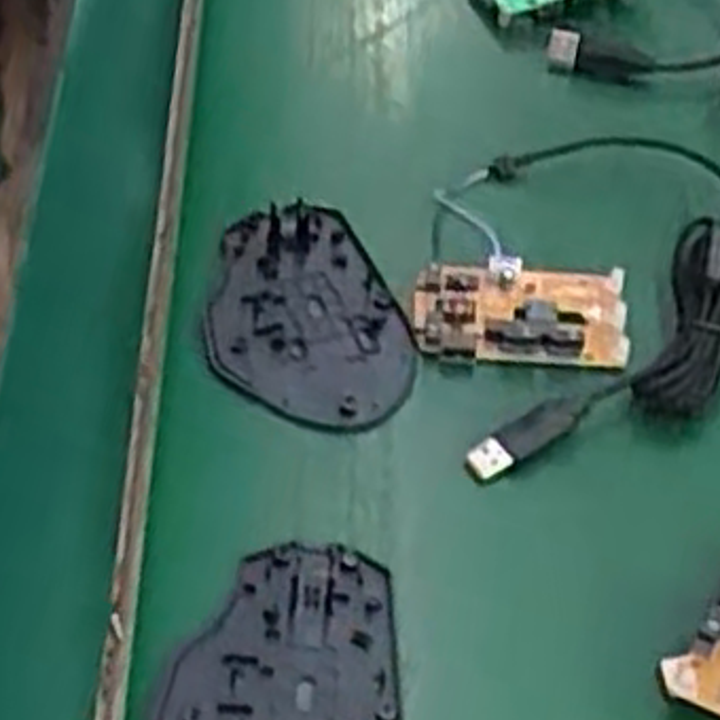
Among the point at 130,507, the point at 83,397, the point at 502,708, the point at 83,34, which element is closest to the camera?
the point at 502,708

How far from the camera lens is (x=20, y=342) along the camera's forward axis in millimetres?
558

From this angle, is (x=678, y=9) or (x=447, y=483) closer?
(x=447, y=483)

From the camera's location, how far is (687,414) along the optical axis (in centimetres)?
50.1

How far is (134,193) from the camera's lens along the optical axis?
590 millimetres

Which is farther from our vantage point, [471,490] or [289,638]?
[471,490]

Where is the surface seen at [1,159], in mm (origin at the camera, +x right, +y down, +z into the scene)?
(-411, -228, 1590)

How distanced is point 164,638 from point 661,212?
27.7 centimetres

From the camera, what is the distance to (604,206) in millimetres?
582

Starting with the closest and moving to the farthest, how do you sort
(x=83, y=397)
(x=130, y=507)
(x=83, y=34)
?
(x=130, y=507), (x=83, y=397), (x=83, y=34)

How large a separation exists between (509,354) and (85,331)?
0.553 feet

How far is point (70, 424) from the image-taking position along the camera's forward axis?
1.707ft

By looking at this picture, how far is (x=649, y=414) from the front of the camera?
504 millimetres

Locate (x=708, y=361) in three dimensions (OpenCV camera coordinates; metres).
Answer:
(0.126, 0.001, 0.500)

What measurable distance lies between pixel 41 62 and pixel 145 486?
1.179 metres

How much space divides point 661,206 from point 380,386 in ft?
0.502

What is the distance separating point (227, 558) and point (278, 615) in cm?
2.9

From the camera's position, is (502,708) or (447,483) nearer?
(502,708)

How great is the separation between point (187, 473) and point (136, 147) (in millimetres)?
187

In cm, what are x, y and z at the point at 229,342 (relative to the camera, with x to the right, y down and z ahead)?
(-4.9, -0.7, 52.2)

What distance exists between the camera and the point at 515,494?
0.480 m

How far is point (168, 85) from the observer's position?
2.101 feet

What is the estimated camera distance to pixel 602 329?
529 millimetres
